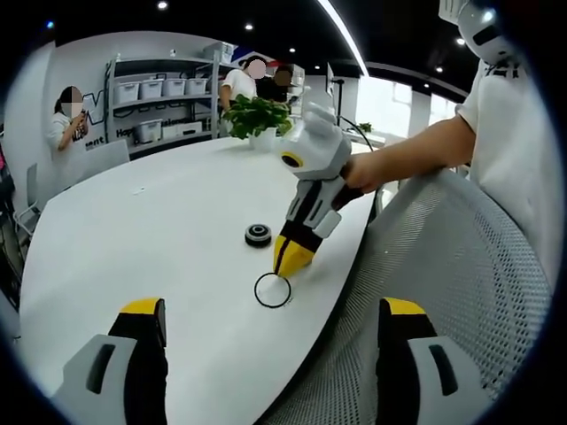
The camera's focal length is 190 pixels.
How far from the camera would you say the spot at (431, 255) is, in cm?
15.7
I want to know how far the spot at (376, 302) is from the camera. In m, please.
0.186
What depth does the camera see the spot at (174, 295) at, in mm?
196
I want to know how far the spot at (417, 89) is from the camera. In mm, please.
3330
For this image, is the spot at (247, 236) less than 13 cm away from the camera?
no
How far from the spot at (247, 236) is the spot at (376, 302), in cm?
20.9
